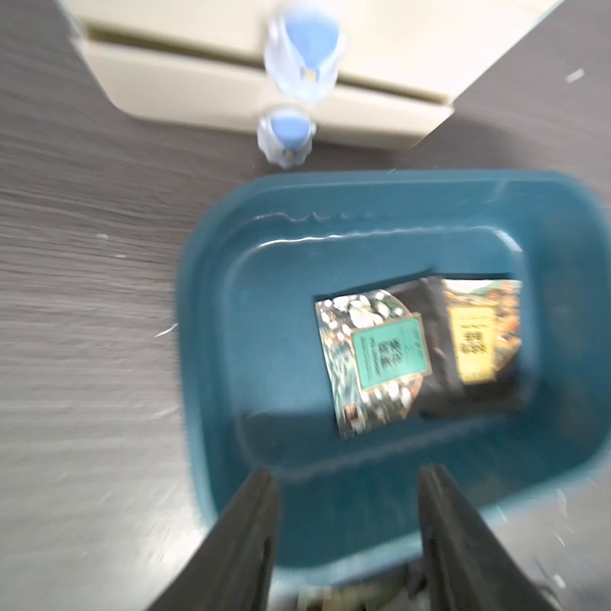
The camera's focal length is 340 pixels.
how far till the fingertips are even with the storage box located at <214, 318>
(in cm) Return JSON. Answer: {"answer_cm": 10.2}
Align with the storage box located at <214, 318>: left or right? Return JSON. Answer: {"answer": "left"}
